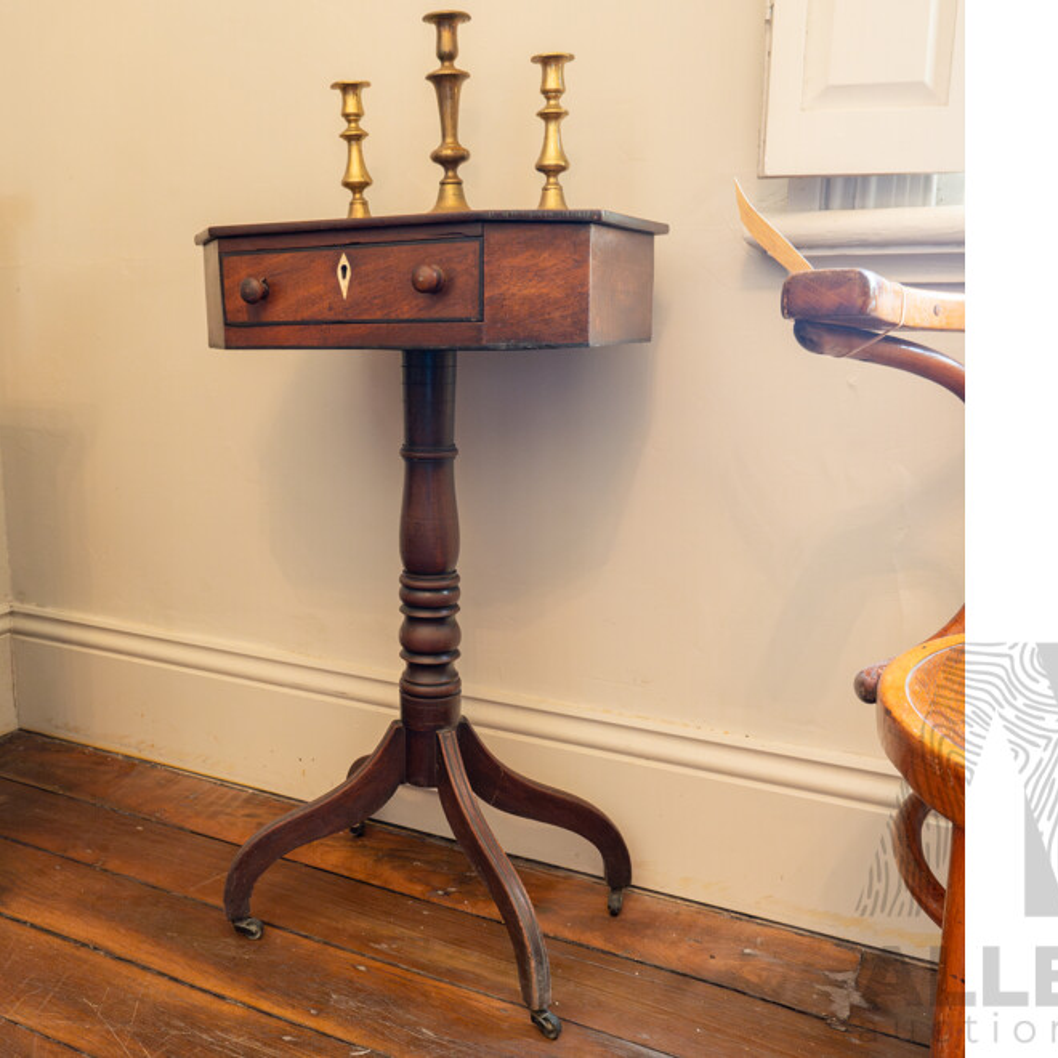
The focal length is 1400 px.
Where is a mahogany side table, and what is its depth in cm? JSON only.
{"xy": [433, 323], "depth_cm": 116.1}
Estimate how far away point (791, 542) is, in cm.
134.6
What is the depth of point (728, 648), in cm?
139.2
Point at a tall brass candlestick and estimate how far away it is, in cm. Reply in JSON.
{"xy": [553, 127], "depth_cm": 128.1}
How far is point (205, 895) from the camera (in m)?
1.444
